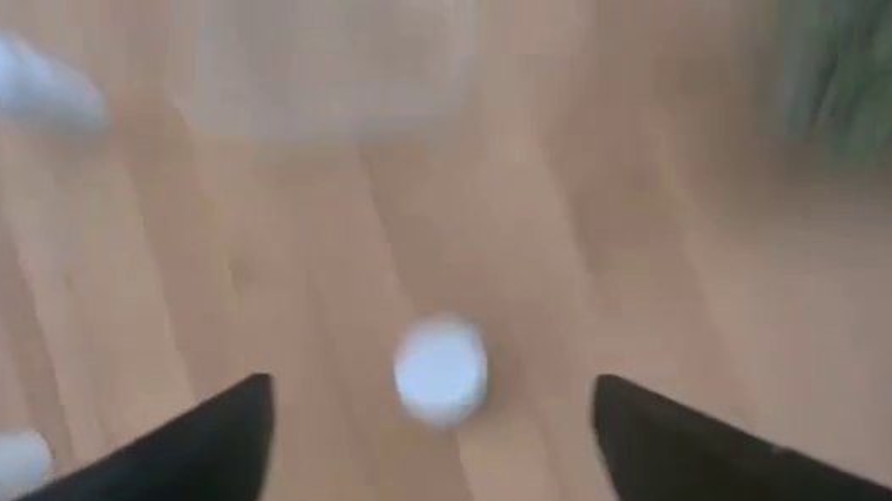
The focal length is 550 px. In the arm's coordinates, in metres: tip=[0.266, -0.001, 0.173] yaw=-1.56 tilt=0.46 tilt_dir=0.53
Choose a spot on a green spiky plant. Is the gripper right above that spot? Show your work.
Green spiky plant: pixel (849, 39)
Where the gripper would land: (474, 356)
Error right in the image ≈ 0.123 m
Error up in the image ≈ 0.106 m
Image right, in the arm's axes = (cos(yaw), sin(yaw)) = (cos(-1.56), sin(-1.56)) = (0.011, -1.000)
Image up, in the arm's axes = (-sin(yaw), cos(yaw)) = (1.000, 0.011)
Move = error right * image right + error up * image up = 0.123 * (0.011, -1.000) + 0.106 * (1.000, 0.011) = (0.107, -0.122) m
New position = tip + move = (0.266, -0.001) + (0.107, -0.122) = (0.373, -0.123) m
Distance to move = sqrt(0.107^2 + (-0.122)^2) = 0.162 m
Lined up (within 0.02 m)? 0.162 >= 0.02, so no
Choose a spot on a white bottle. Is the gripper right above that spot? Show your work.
White bottle: pixel (10, 78)
Where the gripper would land: (474, 356)
Error right in the image ≈ -0.241 m
Error up in the image ≈ 0.144 m
Image right, in the arm's axes = (cos(yaw), sin(yaw)) = (cos(-1.56), sin(-1.56)) = (0.011, -1.000)
Image up, in the arm's axes = (-sin(yaw), cos(yaw)) = (1.000, 0.011)
Move = error right * image right + error up * image up = -0.241 * (0.011, -1.000) + 0.144 * (1.000, 0.011) = (0.141, 0.243) m
New position = tip + move = (0.266, -0.001) + (0.141, 0.243) = (0.407, 0.242) m
Distance to move = sqrt(0.141^2 + 0.243^2) = 0.281 m
Lined up (within 0.02 m)? 0.281 >= 0.02, so no
